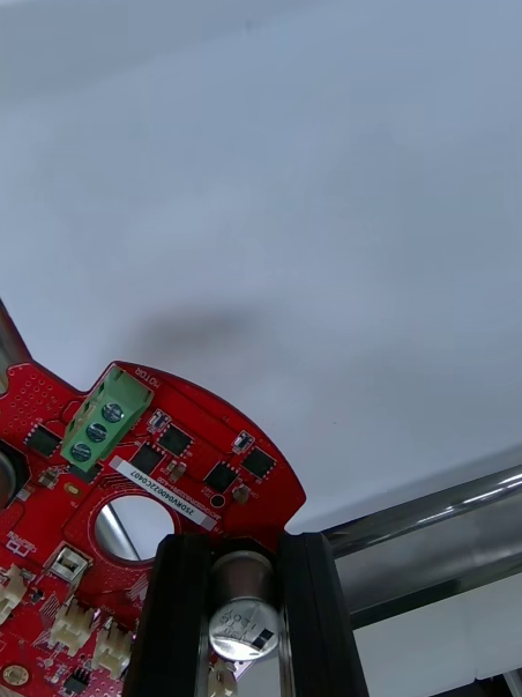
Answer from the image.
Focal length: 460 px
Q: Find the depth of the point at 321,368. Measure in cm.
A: 17.1 cm.
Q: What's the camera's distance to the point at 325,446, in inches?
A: The camera is 7.3 in from the point at 325,446.
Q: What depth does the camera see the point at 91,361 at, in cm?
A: Looks like 15.6 cm.
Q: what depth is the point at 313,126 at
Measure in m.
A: It's 0.139 m away.
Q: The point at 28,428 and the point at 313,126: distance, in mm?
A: approx 117 mm
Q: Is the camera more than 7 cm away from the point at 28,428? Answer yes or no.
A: yes
